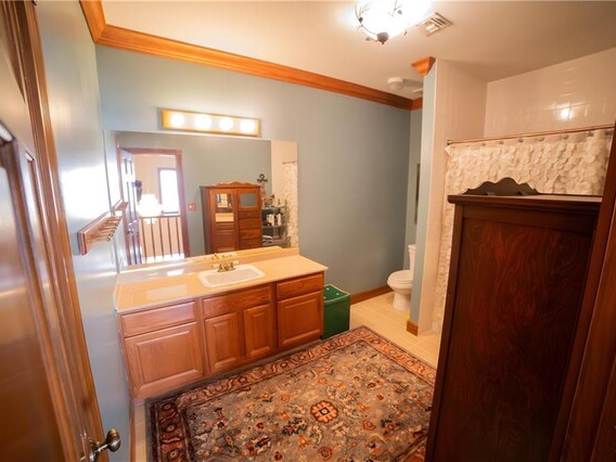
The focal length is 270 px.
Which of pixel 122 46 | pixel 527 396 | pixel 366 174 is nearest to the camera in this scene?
pixel 527 396

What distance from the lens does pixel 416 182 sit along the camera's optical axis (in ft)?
11.7

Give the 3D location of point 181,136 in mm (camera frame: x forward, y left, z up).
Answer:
(2252, 1024, 775)

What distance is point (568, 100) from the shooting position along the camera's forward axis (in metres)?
2.32

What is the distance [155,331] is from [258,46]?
2.22 m

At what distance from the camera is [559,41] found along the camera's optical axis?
6.52 ft

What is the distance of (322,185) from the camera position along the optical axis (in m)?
3.00

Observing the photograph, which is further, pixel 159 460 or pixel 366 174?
pixel 366 174

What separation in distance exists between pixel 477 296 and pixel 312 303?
5.46ft

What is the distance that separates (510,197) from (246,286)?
177 centimetres

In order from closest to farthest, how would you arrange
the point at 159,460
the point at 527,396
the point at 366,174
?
1. the point at 527,396
2. the point at 159,460
3. the point at 366,174

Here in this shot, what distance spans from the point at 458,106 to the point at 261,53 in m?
1.86

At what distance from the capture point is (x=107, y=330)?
1.35 meters

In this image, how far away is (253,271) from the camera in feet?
8.00

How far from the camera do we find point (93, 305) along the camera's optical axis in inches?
44.1

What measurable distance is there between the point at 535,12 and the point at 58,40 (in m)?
2.50

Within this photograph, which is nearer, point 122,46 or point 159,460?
point 159,460

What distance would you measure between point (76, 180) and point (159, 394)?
1.71m

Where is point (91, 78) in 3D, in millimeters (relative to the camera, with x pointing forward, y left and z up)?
(1677, 1297, 917)

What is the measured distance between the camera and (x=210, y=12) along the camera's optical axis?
1.74m

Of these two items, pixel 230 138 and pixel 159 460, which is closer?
pixel 159 460

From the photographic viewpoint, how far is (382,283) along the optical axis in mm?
3721

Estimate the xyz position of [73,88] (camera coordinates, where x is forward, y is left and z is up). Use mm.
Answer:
(1149, 963, 587)
